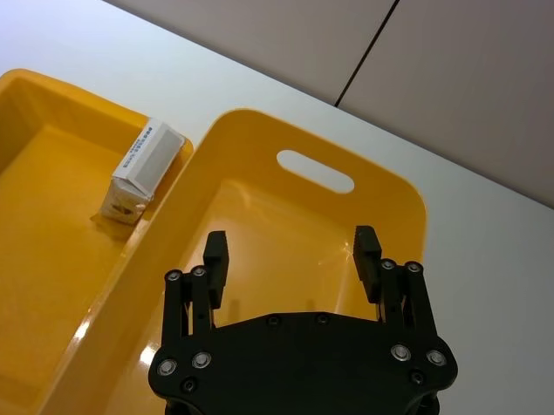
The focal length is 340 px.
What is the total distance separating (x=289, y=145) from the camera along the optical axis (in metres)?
0.306

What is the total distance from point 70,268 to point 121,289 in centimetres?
12.3

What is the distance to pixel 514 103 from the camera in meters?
0.412

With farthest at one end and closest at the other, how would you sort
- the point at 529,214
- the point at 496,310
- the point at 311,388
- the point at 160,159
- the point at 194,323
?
the point at 529,214 → the point at 496,310 → the point at 160,159 → the point at 194,323 → the point at 311,388

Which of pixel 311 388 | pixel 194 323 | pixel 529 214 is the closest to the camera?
pixel 311 388

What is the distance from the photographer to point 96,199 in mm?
341

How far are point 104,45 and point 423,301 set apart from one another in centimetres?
47.9

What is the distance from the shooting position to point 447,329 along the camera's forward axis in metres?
0.386

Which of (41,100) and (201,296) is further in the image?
(41,100)

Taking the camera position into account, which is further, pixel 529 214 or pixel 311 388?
pixel 529 214

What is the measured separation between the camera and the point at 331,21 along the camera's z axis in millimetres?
410

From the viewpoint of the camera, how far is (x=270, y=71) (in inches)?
19.49

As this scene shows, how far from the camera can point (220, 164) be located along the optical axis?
0.343 metres

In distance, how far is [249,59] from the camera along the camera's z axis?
1.602 ft

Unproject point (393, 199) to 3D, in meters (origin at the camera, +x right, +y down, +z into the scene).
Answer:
(0.108, -0.008, 0.315)

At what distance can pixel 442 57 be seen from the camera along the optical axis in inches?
15.82

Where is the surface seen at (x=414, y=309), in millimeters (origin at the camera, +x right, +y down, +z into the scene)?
(57, 42, 140)

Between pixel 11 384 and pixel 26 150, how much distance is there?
21.5cm

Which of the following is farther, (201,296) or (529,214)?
(529,214)

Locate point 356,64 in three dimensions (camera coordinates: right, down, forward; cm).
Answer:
(10.3, -18.6, 44.4)

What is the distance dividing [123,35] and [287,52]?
22.1 centimetres

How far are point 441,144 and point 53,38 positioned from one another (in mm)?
536

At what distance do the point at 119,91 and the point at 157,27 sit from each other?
0.425 feet
